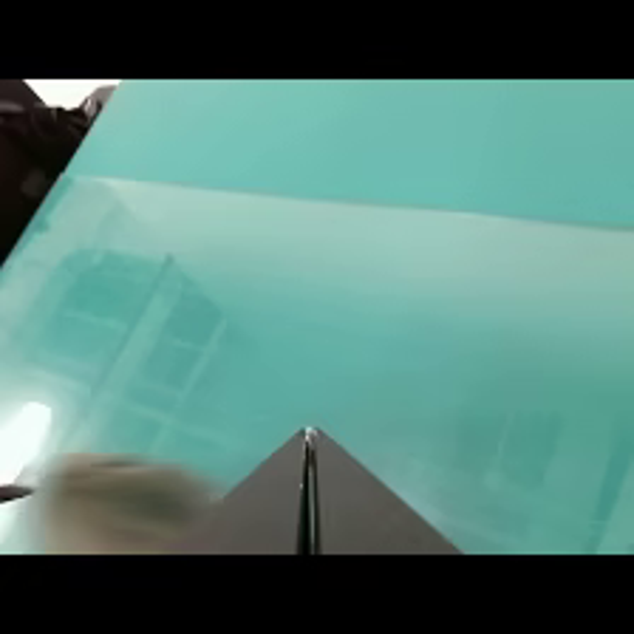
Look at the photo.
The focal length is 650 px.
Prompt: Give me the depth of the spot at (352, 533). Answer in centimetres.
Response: 10.9 centimeters

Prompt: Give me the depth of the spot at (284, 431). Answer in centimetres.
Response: 60.2 centimeters

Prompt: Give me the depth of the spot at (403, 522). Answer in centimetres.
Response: 11.3 centimeters

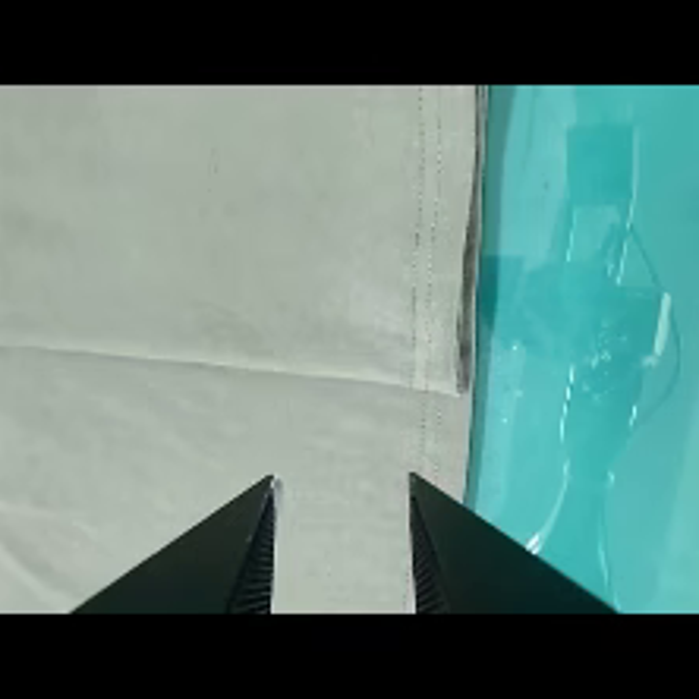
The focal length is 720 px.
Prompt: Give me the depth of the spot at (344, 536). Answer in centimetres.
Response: 31.8 centimeters

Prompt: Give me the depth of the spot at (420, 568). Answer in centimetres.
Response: 14.8 centimeters

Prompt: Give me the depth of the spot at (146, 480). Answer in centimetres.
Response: 33.4 centimeters

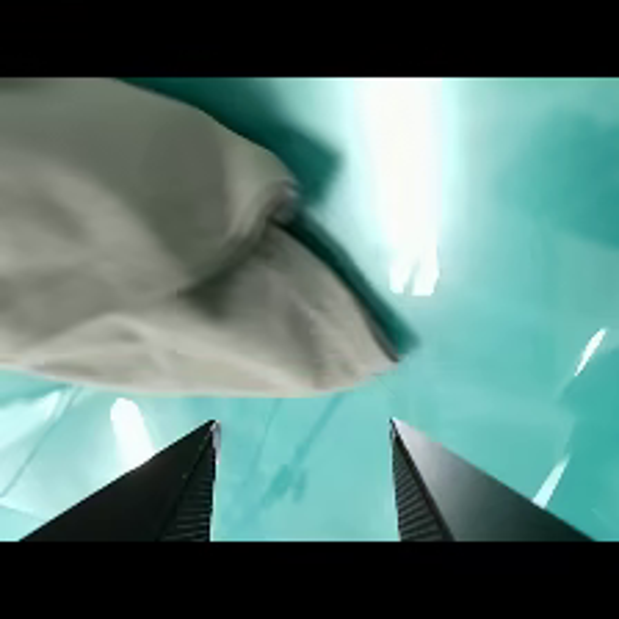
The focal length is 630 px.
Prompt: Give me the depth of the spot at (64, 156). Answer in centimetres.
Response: 22.4 centimeters

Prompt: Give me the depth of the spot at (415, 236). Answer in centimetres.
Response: 22.7 centimeters

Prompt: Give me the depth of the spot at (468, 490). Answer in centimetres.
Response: 11.9 centimeters

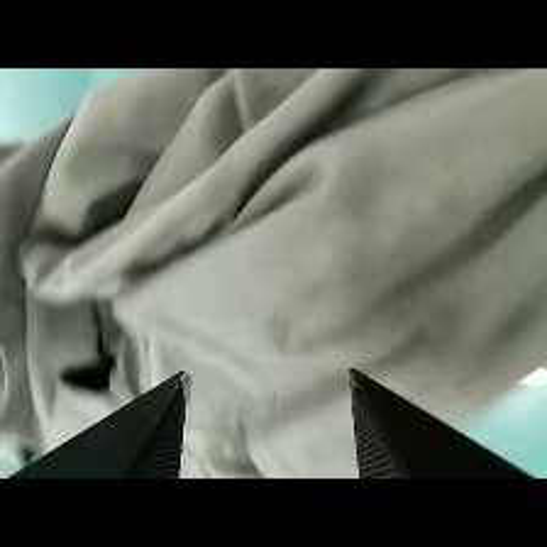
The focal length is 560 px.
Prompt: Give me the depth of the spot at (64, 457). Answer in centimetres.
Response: 11.3 centimeters

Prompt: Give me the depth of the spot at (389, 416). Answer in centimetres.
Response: 13.0 centimeters

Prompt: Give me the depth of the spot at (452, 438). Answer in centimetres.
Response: 11.6 centimeters

